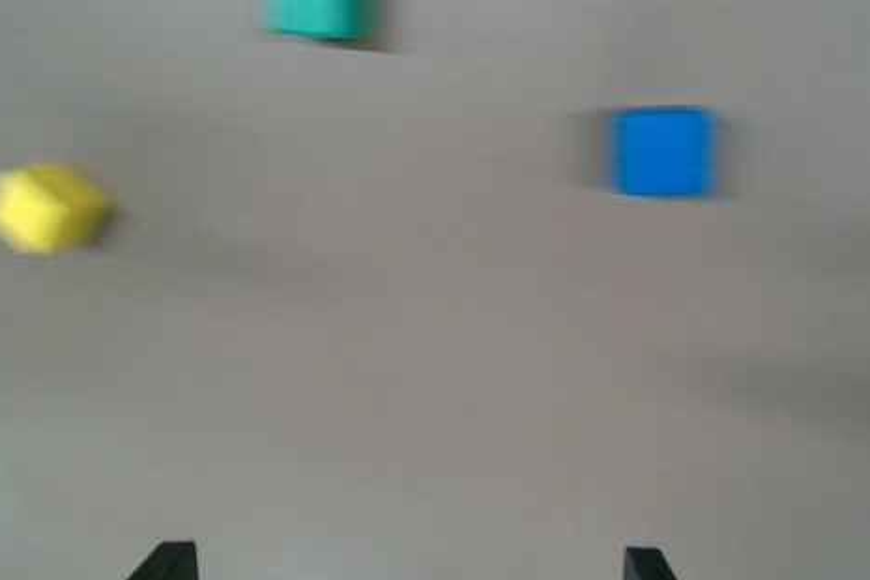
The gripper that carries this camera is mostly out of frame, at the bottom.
### In this wrist-cam shot, is the blue cube located at [663, 150] on the left or the right side of the fingers?
a) right b) left
a

### What distance along the pointing axis separates the jaws from the blue cube located at [663, 150]?
a) 54.3 cm b) 27.2 cm
b

### wrist view, fingers at the blue cube located at [663, 150], up or down?
a) down b) up
b

